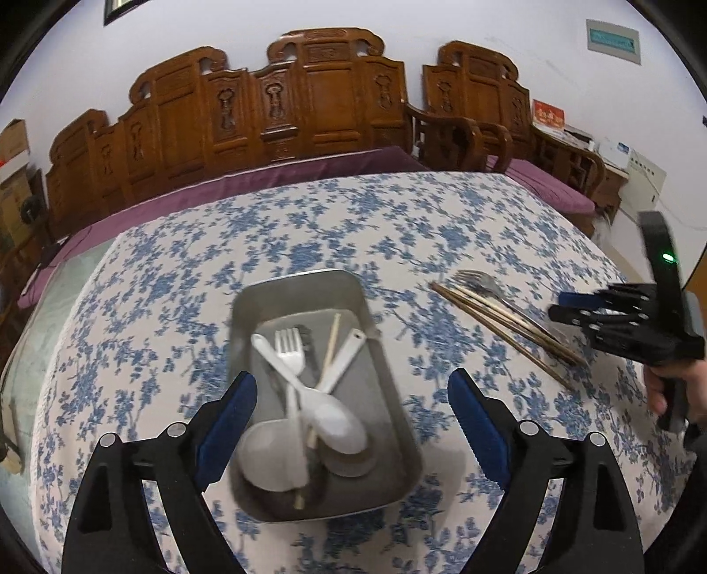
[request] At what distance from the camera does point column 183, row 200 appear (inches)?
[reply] 34 inches
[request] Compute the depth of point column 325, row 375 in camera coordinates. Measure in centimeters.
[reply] 22 centimeters
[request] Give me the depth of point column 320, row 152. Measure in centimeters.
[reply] 106 centimeters
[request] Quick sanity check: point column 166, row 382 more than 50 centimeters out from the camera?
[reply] nope
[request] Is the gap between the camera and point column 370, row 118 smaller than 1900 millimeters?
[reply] yep
